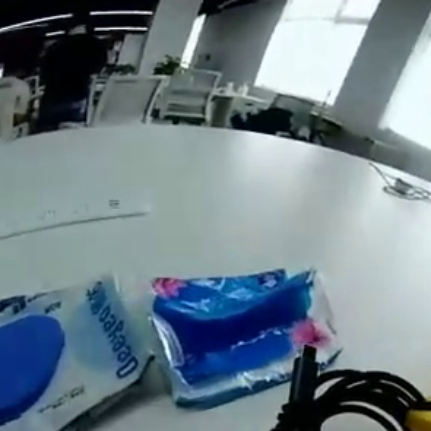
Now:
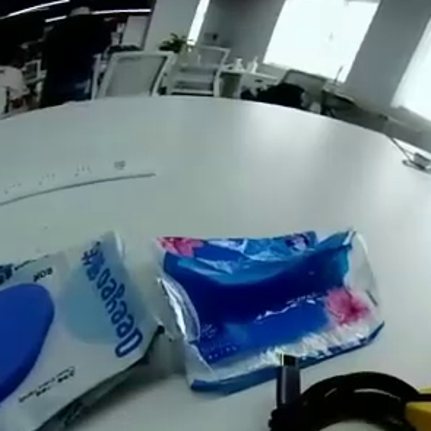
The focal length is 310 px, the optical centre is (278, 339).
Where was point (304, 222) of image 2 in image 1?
[279, 258]
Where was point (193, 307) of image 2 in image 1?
[177, 339]
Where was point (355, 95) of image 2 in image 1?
[343, 119]
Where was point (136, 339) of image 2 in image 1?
[133, 365]
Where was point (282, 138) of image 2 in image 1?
[266, 171]
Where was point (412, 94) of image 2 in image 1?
[398, 116]
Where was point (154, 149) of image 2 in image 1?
[145, 186]
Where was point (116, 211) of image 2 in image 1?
[112, 249]
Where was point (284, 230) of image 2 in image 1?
[260, 267]
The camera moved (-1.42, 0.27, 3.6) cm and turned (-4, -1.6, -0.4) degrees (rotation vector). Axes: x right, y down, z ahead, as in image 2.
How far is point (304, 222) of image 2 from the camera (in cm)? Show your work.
Match in image 1: (279, 258)
Lens distortion: too large to triangulate
Depth ~ 27.4 cm
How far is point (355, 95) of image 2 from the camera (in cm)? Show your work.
Match in image 1: (343, 119)
Lens distortion: too large to triangulate
Depth ~ 209.4 cm
